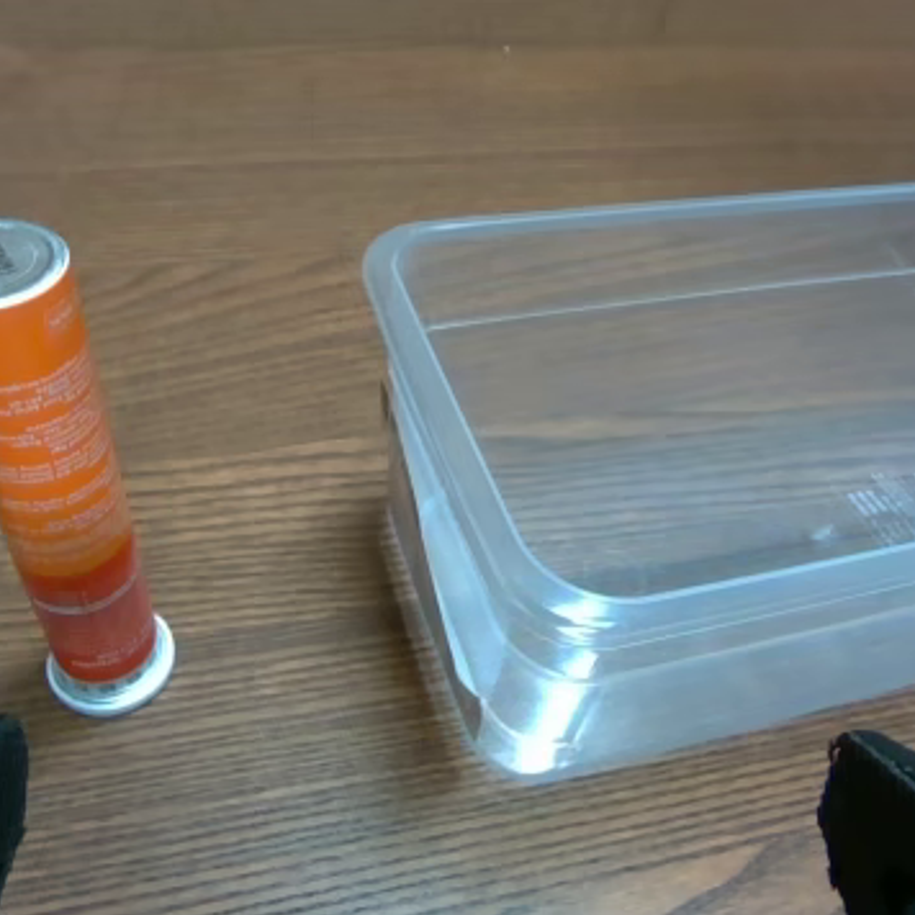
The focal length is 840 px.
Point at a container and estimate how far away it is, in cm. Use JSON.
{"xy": [816, 433], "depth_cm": 33.5}
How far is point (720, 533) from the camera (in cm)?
29.3
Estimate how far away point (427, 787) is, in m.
0.223
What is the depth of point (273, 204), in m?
0.413
